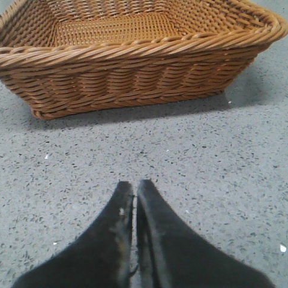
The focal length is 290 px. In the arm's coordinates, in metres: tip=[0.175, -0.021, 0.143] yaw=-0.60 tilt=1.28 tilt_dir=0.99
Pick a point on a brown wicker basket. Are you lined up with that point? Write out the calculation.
Brown wicker basket: at (119, 72)
Where the gripper would land if lowered straight down: (132, 272)
Offset right in the picture ≈ -0.009 m
Offset up in the picture ≈ 0.127 m
Picture right, in the arm's axes = (cos(yaw), sin(yaw)) = (cos(-0.60), sin(-0.60)) = (0.825, -0.565)
Picture up, in the arm's axes = (-sin(yaw), cos(yaw)) = (0.565, 0.825)
Move = offset right * picture right + offset up * picture up = -0.009 * (0.825, -0.565) + 0.127 * (0.565, 0.825) = (0.064, 0.110) m
Target = tip + move = (0.175, -0.021) + (0.064, 0.110) = (0.239, 0.089) m
Distance to move = sqrt(0.064^2 + 0.110^2) = 0.127 m
Lined up (within 0.02 m)? 0.127 >= 0.02, so no
